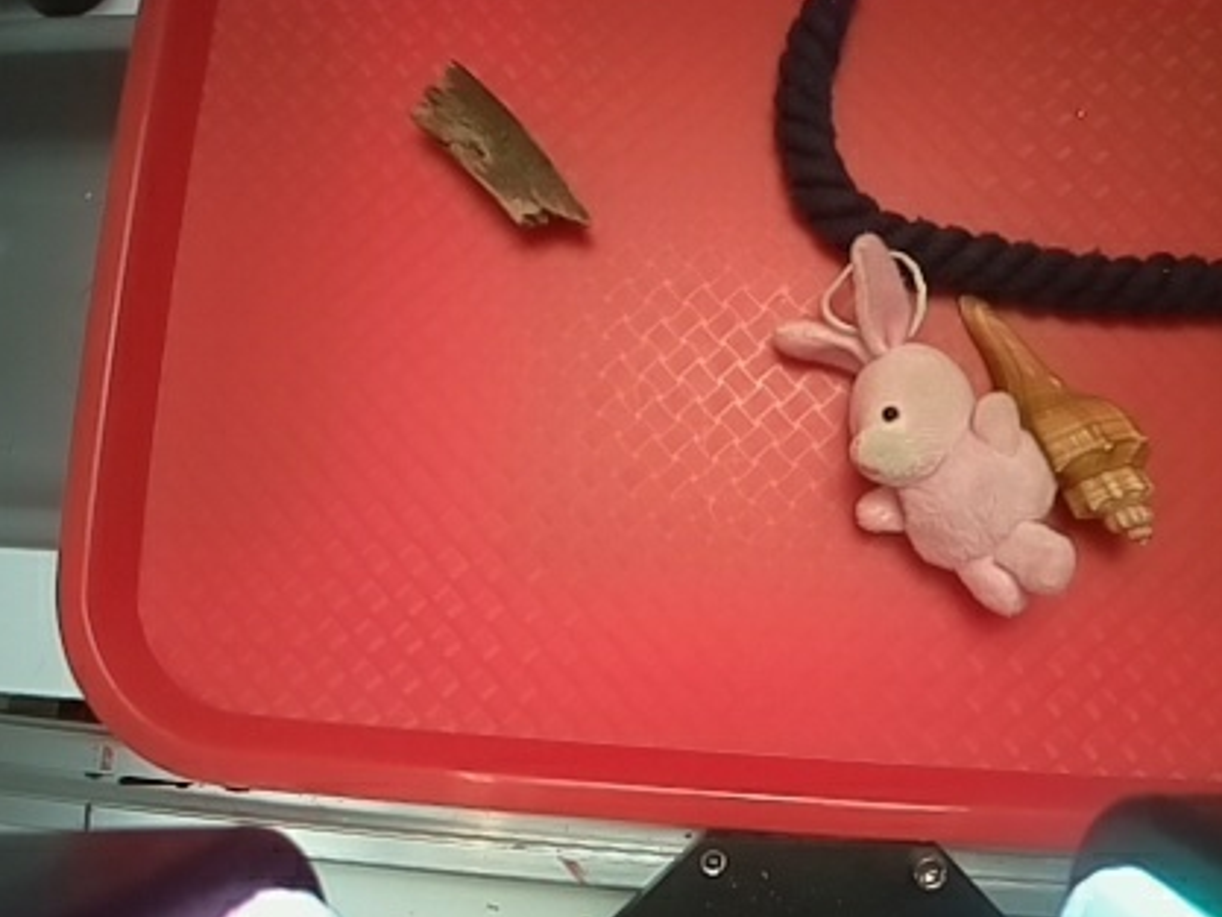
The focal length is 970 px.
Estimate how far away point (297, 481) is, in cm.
28.3
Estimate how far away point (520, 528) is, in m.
0.28
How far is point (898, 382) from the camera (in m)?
0.25
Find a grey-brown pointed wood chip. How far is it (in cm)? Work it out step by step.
Location: (502, 145)
Edges: (478, 183), (529, 134)
Size in the image = sqrt((529 - 478)^2 + (183 - 134)^2) = 71 px
True size ≈ 2.1 cm
Depth = focal length * true size / size in the image = 970 * 2.1 / 71 = 28.7 cm
